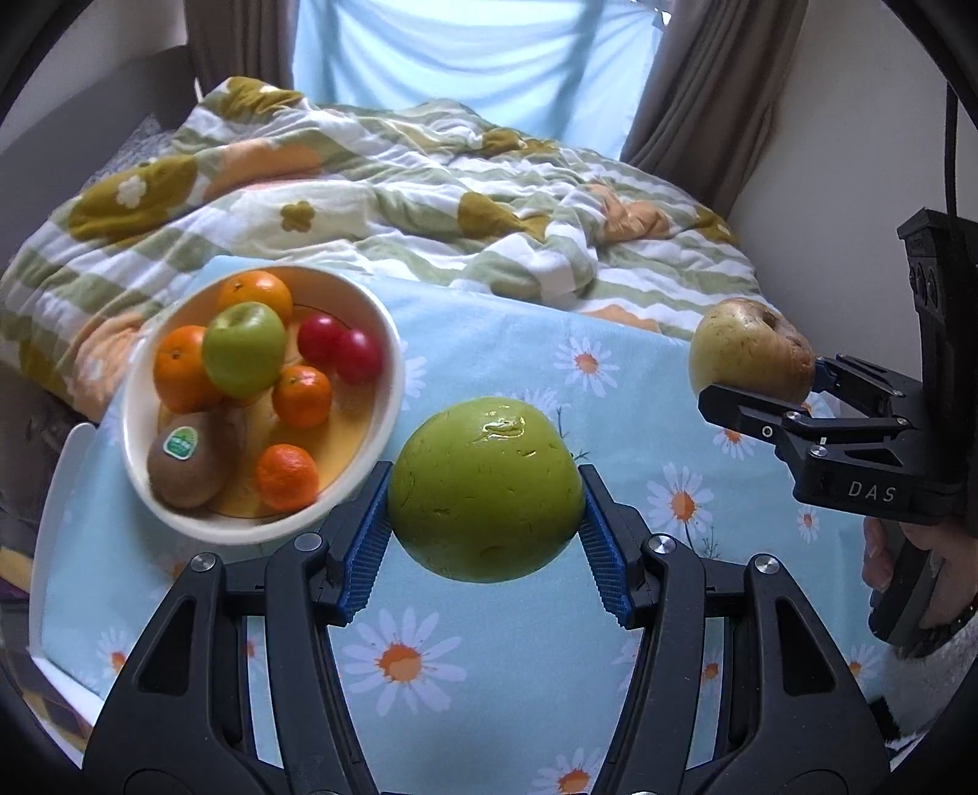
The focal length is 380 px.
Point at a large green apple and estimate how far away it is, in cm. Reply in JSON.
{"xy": [487, 490], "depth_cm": 8.3}
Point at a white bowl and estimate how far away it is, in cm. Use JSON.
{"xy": [324, 291], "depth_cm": 25.0}
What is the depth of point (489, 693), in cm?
14.6
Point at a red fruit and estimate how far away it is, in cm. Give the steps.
Pixel: (358, 354)
Endpoints: (359, 329), (359, 383)
Size in pixels = 383 − 329 = 54 px
Physical size ≈ 3.3 cm
Depth = focal length × physical size ÷ size in pixels = 380 × 3.3 ÷ 54 = 23.2 cm
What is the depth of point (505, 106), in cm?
113.6
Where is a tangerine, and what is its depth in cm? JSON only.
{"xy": [286, 476], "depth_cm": 16.1}
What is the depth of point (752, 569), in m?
0.060
